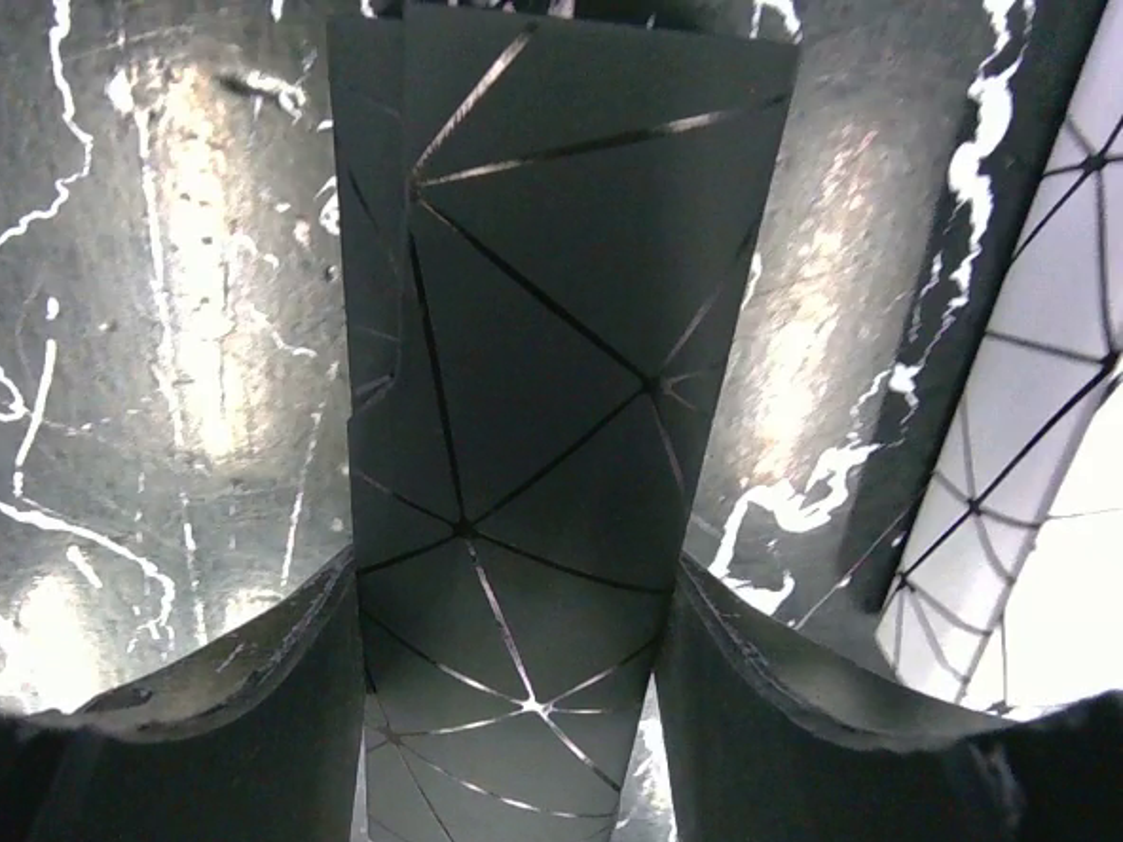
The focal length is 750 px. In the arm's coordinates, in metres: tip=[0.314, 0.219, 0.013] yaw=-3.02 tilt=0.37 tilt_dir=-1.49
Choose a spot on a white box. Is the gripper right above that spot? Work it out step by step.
White box: at (1048, 475)
Where the gripper would land: (514, 559)
Gap right in the image ≈ 0.086 m
Gap up in the image ≈ 0.030 m
Image right, in the arm's axes = (cos(yaw), sin(yaw)) = (cos(-3.02), sin(-3.02)) = (-0.993, -0.121)
Image up, in the arm's axes = (-sin(yaw), cos(yaw)) = (0.121, -0.993)
Move = gap right × image right + gap up × image up = 0.086 × (-0.993, -0.121) + 0.030 × (0.121, -0.993) = (-0.082, -0.040) m
New position = tip + move = (0.314, 0.219) + (-0.082, -0.040) = (0.232, 0.179) m
Length of the move = √((-0.082)² + (-0.040)²) = 0.091 m
Lined up (within 0.02 m)? 0.091 ≥ 0.02, so no
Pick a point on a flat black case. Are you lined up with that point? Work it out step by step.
Flat black case: at (554, 323)
Where the gripper would land: (514, 559)
Gap right in the image ≈ 0.006 m
Gap up in the image ≈ 0.059 m
Image right, in the arm's axes = (cos(yaw), sin(yaw)) = (cos(-3.02), sin(-3.02)) = (-0.993, -0.121)
Image up, in the arm's axes = (-sin(yaw), cos(yaw)) = (0.121, -0.993)
Move = gap right × image right + gap up × image up = 0.006 × (-0.993, -0.121) + 0.059 × (0.121, -0.993) = (0.001, -0.059) m
New position = tip + move = (0.314, 0.219) + (0.001, -0.059) = (0.315, 0.160) m
Length of the move = √(0.001² + (-0.059)²) = 0.059 m
Lined up (within 0.02 m)? 0.059 ≥ 0.02, so no
